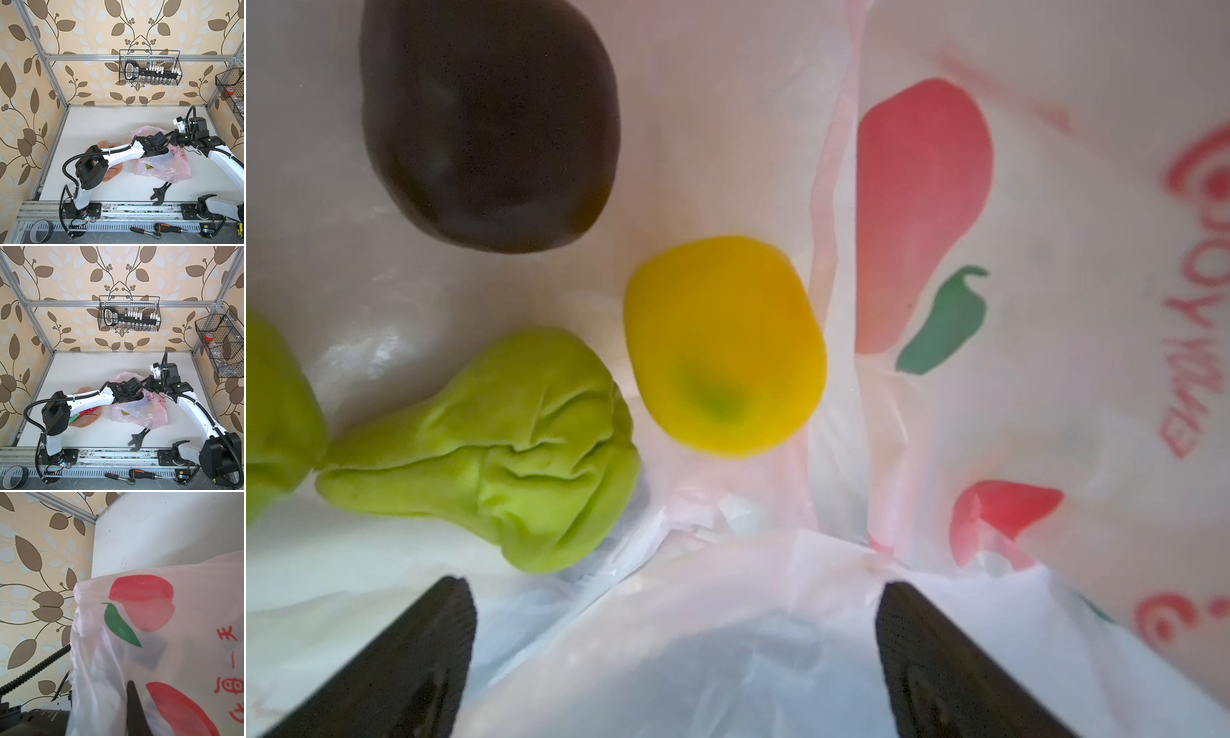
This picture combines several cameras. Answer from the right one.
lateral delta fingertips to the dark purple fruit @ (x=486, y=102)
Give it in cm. The off-center distance of the dark purple fruit @ (x=486, y=102) from the gripper centerline is 3.8 centimetres left.
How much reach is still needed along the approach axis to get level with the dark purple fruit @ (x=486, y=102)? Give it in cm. The forward distance from the fingertips along the gripper's axis to the dark purple fruit @ (x=486, y=102) is 3.9 centimetres.
